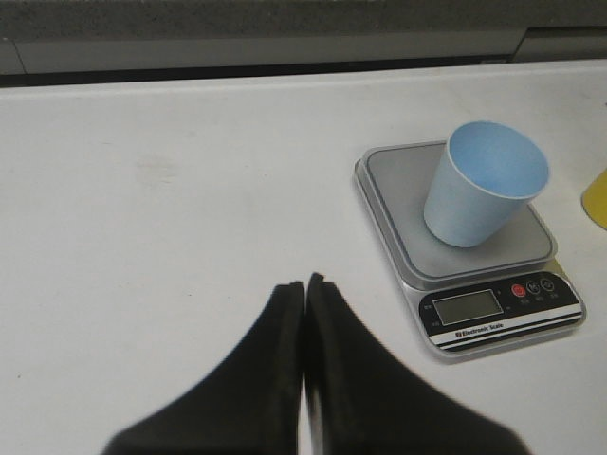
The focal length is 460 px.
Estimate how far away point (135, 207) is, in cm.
41.6
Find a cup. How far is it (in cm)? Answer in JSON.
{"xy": [491, 170], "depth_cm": 37.8}
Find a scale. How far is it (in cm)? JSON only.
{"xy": [498, 294], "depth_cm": 38.1}
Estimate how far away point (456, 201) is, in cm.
33.7
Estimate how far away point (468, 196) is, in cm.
32.4
